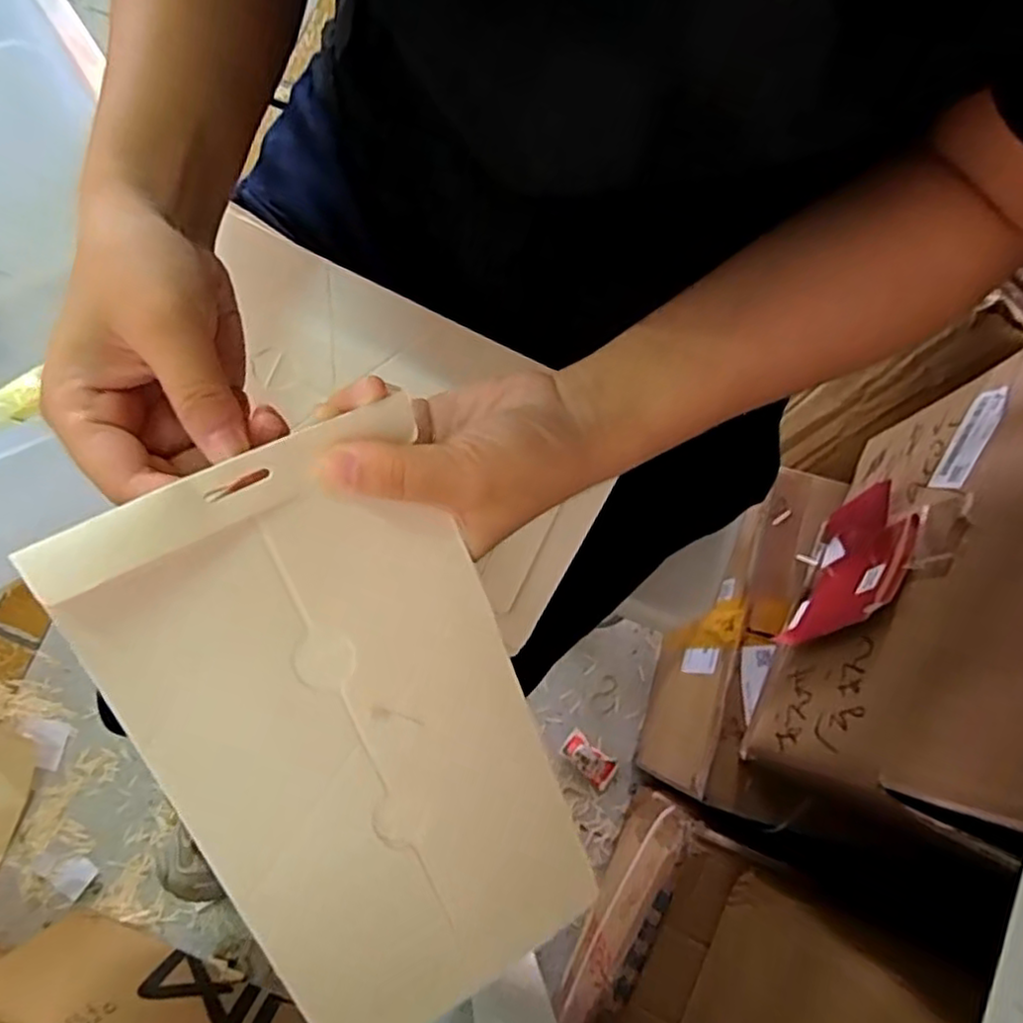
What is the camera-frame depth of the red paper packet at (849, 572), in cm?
56.5
